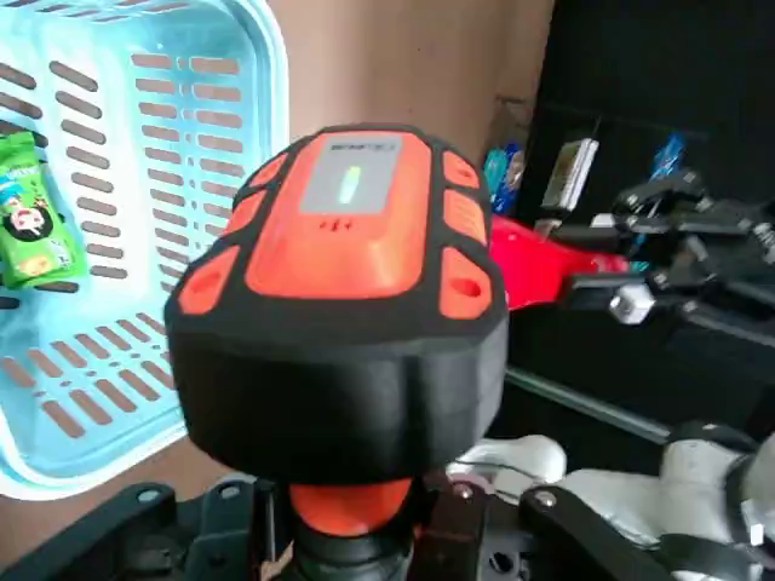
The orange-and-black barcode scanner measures 6 centimeters across.
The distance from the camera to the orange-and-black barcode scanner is 7 centimeters.
